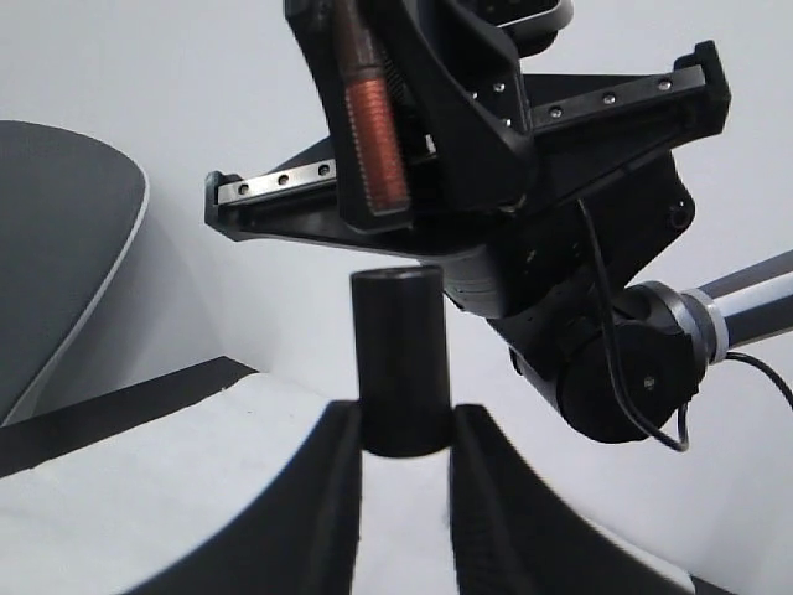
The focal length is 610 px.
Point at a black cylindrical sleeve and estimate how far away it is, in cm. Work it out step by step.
Location: (399, 360)
Opposite edges: (395, 268), (409, 458)
Apparent span = sqrt((409 - 395)**2 + (458 - 268)**2) = 191 px
Physical span ~ 3.4 cm
Depth = focal length * physical span / apparent span = 610 * 3.4 / 191 = 10.9 cm
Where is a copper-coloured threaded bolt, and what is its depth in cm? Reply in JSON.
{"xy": [373, 138], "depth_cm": 13.9}
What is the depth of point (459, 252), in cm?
19.7
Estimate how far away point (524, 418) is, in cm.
71.8
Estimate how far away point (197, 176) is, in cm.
80.8
